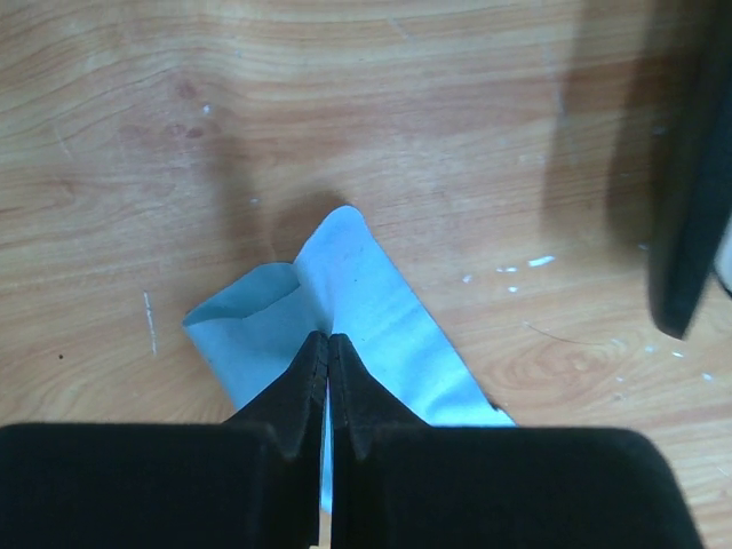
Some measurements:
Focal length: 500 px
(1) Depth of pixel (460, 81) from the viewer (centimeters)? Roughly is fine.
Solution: Around 15 cm.
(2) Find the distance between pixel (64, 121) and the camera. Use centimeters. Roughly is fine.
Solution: Looks like 13 cm.
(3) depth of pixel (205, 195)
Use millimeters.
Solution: Looks like 143 mm.
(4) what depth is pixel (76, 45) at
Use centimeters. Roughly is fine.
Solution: About 12 cm.
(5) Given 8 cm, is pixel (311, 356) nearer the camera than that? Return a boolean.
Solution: false
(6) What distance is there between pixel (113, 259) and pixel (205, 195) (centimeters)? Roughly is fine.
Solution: I get 3 cm.
